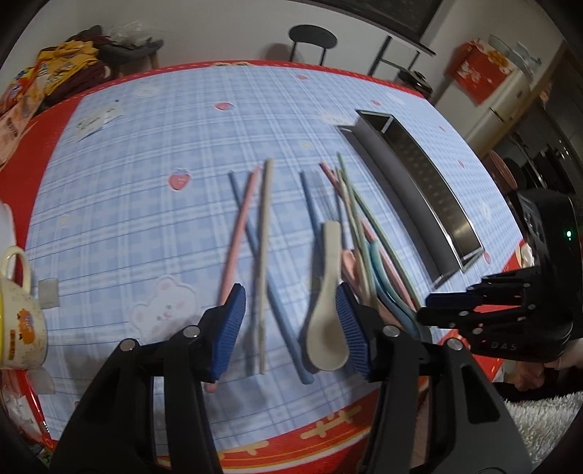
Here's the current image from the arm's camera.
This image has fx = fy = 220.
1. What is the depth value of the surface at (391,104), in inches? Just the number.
18.5
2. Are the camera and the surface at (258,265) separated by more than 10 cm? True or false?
true
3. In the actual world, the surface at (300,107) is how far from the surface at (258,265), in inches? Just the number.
11.4
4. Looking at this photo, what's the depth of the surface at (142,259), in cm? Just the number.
17.4
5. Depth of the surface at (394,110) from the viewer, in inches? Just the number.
18.0
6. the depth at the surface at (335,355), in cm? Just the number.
16.2
